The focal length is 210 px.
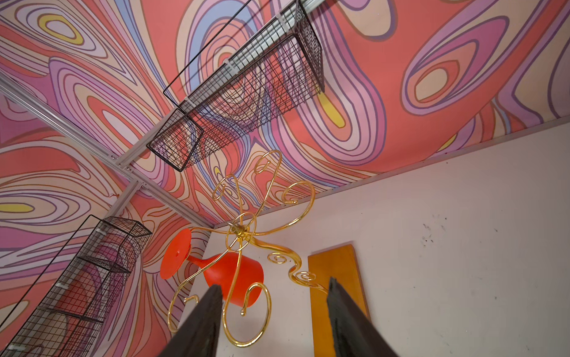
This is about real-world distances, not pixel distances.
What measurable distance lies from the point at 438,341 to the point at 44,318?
887 millimetres

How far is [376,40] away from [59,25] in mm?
722

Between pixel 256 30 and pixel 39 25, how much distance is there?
0.538m

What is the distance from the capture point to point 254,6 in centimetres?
39.6

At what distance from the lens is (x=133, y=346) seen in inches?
25.26

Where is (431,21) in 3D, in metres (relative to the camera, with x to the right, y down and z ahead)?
(0.258, -0.261, 0.383)

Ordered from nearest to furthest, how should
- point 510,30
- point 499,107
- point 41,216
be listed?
point 510,30, point 499,107, point 41,216

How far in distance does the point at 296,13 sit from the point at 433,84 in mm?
321

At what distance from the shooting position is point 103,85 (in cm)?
54.2

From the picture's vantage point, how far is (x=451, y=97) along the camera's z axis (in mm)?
466

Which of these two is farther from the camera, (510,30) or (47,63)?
(47,63)

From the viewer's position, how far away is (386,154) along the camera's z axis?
586 mm

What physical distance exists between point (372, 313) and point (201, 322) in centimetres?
45.9

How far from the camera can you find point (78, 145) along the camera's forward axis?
656 millimetres

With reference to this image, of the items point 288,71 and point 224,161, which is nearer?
point 288,71

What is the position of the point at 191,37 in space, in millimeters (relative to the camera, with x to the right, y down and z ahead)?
(-211, -296, 445)

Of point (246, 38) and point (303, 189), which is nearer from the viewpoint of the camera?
point (246, 38)

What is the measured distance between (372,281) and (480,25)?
48.6 cm

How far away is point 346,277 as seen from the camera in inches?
18.63

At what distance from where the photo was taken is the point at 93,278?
1.934 ft

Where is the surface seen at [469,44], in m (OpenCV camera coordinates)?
(0.335, -0.230, 0.399)

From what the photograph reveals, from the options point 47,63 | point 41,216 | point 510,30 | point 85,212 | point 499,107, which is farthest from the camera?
point 85,212

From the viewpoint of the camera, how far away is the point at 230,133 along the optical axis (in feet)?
2.006
